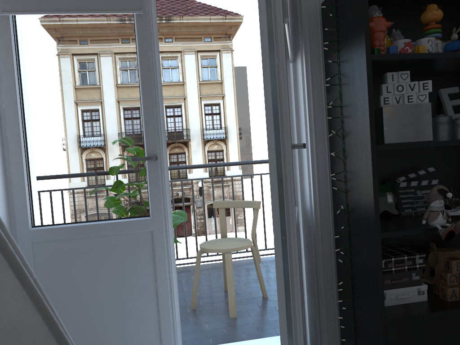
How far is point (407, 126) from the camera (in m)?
1.422
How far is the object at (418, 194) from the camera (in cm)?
167.5
